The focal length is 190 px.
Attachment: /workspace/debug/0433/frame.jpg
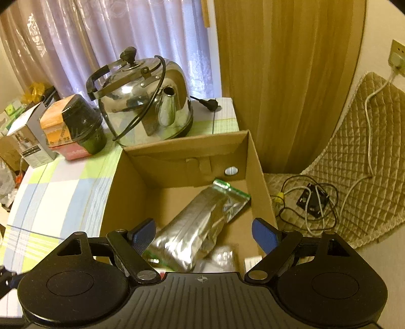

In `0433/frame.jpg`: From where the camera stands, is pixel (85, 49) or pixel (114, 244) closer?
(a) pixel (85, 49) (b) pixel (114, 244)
b
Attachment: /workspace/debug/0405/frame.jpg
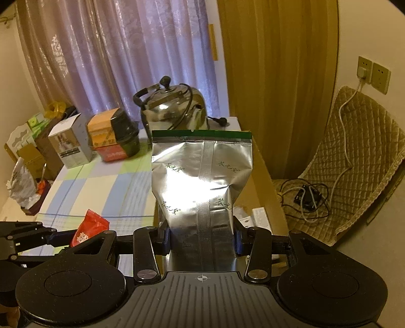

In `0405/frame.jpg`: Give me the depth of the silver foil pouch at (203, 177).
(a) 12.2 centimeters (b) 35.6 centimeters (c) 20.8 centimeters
a
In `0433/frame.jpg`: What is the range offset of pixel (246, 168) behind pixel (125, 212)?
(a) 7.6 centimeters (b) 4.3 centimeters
a
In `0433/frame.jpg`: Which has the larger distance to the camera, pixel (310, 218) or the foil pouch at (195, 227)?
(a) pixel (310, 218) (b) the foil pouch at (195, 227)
a
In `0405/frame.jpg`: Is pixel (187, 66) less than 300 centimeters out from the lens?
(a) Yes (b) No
a
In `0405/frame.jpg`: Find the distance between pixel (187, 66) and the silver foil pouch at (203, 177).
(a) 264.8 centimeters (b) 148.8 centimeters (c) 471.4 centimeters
b
